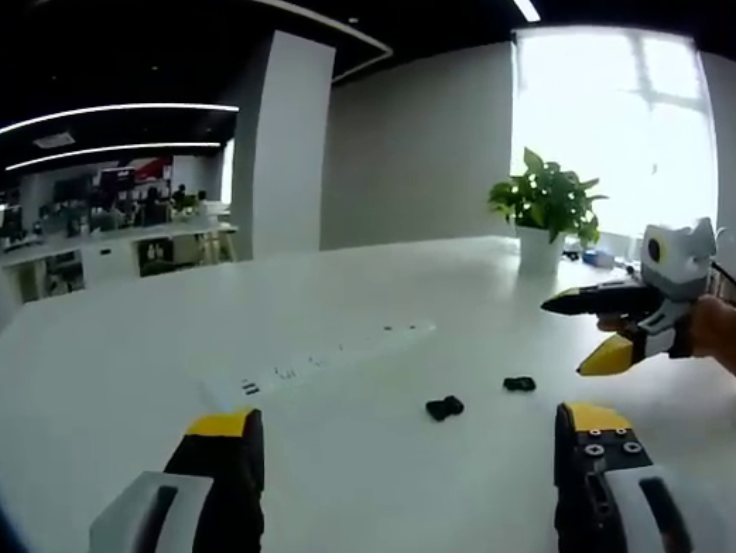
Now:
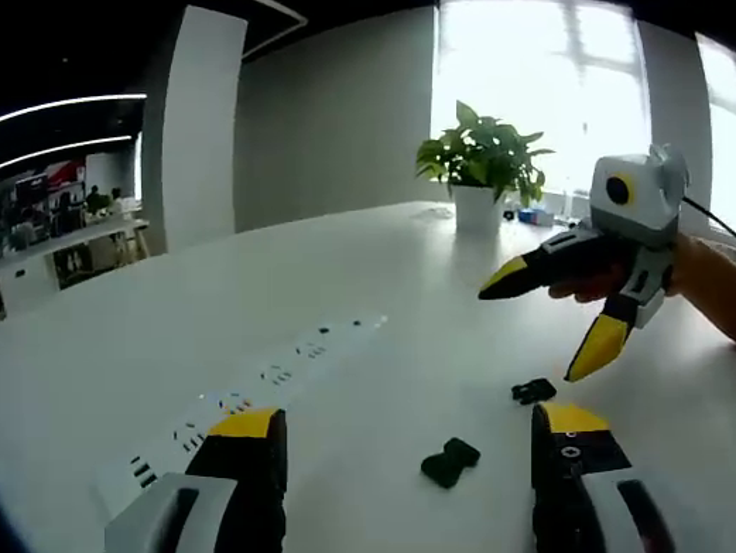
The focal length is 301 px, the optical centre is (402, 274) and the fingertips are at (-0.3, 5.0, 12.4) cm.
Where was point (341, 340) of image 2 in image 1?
[391, 338]
